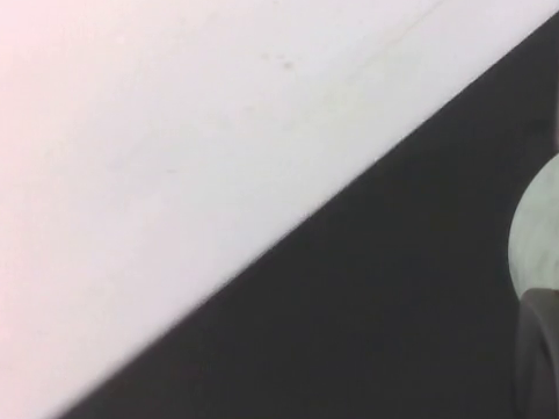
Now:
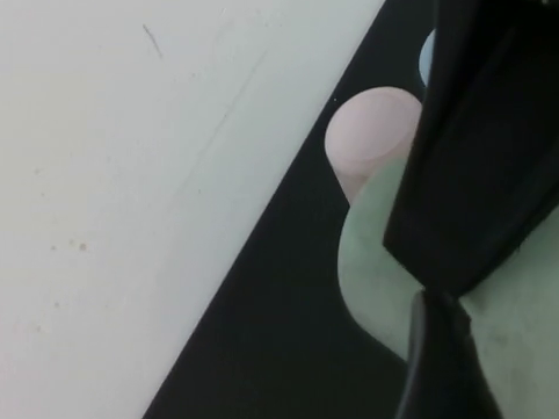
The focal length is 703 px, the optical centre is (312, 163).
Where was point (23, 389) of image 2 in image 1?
[196, 175]
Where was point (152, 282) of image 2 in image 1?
[328, 130]
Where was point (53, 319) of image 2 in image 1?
[239, 126]
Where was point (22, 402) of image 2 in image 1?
[192, 186]
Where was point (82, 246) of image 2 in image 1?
[284, 71]
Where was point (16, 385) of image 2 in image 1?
[192, 170]
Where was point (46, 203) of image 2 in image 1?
[270, 18]
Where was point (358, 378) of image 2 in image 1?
[493, 280]
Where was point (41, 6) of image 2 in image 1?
out of view
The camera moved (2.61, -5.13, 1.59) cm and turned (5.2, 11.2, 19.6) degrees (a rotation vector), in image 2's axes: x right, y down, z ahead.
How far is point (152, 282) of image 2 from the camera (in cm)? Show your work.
In image 1: (328, 130)
Lens distortion: small
With the camera's turn undone = (328, 130) rotated by (-5.2, -11.2, -19.6) degrees = (191, 213)
Shift in y = 213 - 282 = -69 px
Pixels from centre = 213 - 163 = 50 px
Depth = (focal length * move down - pixels from centre * move ahead) / shift = (703 * (-5.13) - 50 * 1.59) / (-69) = (-3606.39 - 79.5) / (-69) = -3685.89 / (-69) = 53.4 cm
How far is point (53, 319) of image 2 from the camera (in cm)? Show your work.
In image 1: (239, 126)
Lens distortion: small
With the camera's turn undone = (239, 126) rotated by (-5.2, -11.2, -19.6) degrees = (100, 240)
Shift in y = 240 - 319 = -79 px
Pixels from centre = 240 - 163 = 77 px
Depth = (focal length * move down - pixels from centre * move ahead) / shift = (703 * (-5.13) - 77 * 1.59) / (-79) = (-3606.39 - 122.43) / (-79) = -3728.82 / (-79) = 47.2 cm
